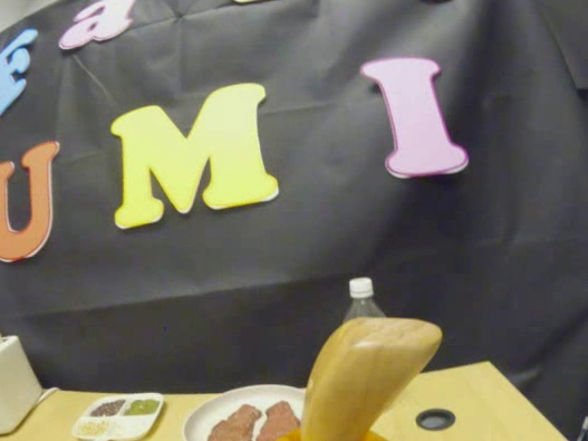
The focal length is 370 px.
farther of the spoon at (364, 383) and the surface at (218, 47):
surface at (218, 47)
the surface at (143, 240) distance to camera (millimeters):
681
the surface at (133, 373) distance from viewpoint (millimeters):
657
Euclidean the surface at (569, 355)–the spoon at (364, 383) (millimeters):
850
